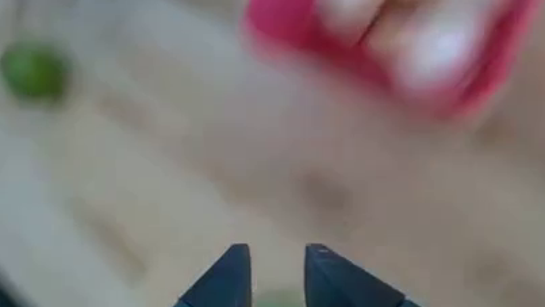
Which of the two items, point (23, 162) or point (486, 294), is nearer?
point (486, 294)

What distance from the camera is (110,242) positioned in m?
0.36

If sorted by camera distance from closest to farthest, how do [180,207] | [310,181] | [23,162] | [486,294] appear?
1. [486,294]
2. [310,181]
3. [180,207]
4. [23,162]

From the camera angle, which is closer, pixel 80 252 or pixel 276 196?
pixel 276 196

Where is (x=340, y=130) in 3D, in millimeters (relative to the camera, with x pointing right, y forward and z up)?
(42, 283, 14)

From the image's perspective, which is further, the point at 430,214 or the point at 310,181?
the point at 310,181

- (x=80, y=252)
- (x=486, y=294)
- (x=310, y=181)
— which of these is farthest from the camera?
(x=80, y=252)

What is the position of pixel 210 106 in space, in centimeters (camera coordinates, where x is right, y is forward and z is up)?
(-4.5, 31.9, 3.4)

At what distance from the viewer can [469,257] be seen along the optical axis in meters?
0.26

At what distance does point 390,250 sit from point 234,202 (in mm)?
110

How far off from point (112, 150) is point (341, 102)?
19.1 centimetres

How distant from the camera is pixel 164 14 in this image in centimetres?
33.5

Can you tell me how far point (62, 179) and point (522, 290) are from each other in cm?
35.4

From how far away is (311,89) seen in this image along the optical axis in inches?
11.44

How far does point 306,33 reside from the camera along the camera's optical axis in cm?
27.4

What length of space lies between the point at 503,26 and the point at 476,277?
0.14m

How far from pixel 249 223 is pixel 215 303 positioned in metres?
0.24

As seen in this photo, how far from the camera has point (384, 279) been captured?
27.2cm

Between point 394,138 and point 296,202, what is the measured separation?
0.242ft

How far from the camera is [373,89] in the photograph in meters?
0.27

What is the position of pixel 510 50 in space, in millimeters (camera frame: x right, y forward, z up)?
(99, 192, 42)

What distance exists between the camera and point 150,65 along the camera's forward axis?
0.34 metres

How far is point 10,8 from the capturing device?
403mm
